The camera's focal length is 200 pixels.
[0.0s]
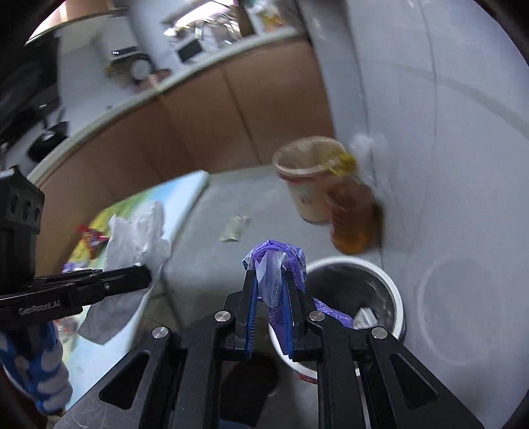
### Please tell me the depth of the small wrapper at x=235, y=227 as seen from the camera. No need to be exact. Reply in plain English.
Roughly 994mm from the viewpoint.

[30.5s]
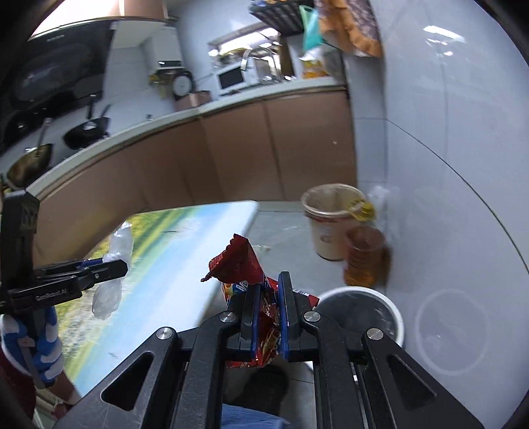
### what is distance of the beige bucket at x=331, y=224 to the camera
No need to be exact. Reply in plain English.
Maybe 777mm.

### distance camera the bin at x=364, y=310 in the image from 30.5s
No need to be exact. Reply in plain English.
Its depth is about 473mm.

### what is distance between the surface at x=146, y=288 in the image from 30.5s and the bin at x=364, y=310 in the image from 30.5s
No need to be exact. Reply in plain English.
I get 531mm.

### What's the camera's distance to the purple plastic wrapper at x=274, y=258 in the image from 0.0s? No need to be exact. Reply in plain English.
Roughly 121mm.

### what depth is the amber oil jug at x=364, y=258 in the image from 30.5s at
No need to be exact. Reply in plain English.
The depth is 652mm.

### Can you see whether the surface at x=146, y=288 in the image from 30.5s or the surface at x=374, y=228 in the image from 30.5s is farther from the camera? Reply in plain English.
I'd go with the surface at x=374, y=228 in the image from 30.5s.

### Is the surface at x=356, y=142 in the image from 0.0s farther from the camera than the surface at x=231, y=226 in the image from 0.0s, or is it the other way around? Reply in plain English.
The surface at x=231, y=226 in the image from 0.0s lies farther out.

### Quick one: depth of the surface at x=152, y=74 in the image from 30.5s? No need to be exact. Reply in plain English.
It's about 1146mm away.

